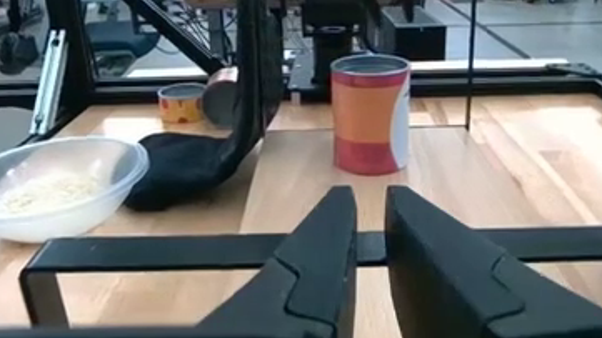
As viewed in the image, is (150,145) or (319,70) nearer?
(150,145)

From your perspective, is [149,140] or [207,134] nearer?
[149,140]

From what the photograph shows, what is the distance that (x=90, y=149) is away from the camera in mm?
537

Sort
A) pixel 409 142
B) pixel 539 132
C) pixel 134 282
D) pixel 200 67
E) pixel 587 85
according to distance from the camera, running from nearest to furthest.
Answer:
pixel 134 282 < pixel 409 142 < pixel 539 132 < pixel 587 85 < pixel 200 67

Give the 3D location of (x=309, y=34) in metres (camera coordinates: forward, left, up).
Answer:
(0.727, -0.012, 0.185)

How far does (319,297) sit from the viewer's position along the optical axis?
2.52 inches

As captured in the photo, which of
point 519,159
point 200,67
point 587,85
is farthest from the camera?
point 200,67

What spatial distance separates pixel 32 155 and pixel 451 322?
539 mm

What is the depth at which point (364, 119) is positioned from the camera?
0.430 metres

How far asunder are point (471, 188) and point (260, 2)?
25.4cm

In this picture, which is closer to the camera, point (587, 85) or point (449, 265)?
point (449, 265)

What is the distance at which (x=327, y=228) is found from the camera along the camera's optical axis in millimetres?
83

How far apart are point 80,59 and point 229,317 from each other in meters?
0.788

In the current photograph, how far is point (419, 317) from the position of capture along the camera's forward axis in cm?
8.8

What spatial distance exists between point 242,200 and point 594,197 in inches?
12.64

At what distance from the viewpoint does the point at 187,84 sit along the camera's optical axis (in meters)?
0.814

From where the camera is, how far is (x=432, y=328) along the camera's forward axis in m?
0.081

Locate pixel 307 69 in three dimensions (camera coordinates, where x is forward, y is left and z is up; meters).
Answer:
(0.799, -0.011, 0.150)

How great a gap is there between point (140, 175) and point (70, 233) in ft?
0.241

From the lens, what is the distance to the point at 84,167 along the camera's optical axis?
53.4cm

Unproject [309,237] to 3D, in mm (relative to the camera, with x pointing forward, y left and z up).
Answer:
(81, -1, -10)

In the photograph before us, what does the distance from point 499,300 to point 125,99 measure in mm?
790

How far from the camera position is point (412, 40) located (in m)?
2.529
